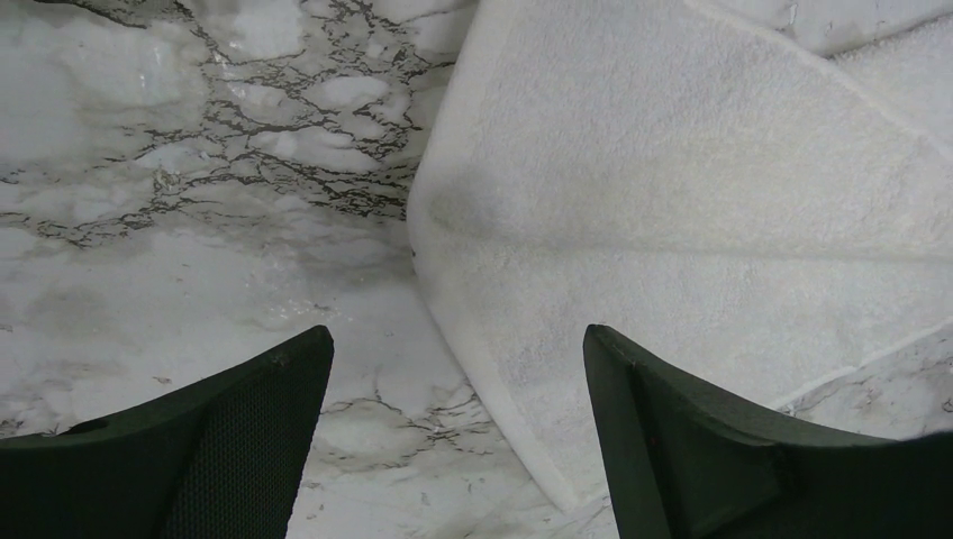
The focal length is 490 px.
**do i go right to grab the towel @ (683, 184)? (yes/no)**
Yes

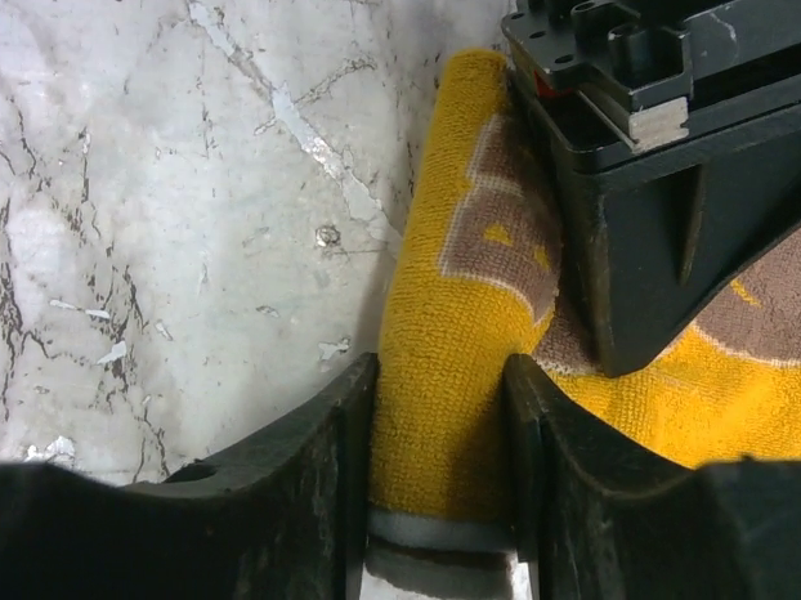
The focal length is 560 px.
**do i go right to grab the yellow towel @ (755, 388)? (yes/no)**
Yes

